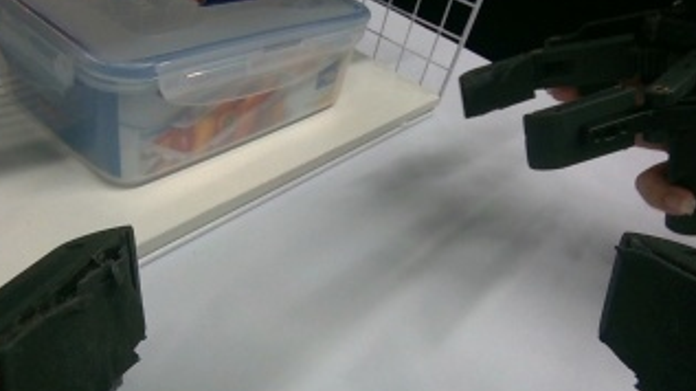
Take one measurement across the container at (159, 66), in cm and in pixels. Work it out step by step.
Actual size ≈ 18.3 cm
Opposite edges: (16, 76), (339, 76)
Size in pixels = 339 − 16 = 323 px
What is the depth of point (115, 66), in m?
0.192
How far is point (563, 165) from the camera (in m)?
0.186
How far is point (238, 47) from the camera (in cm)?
22.8
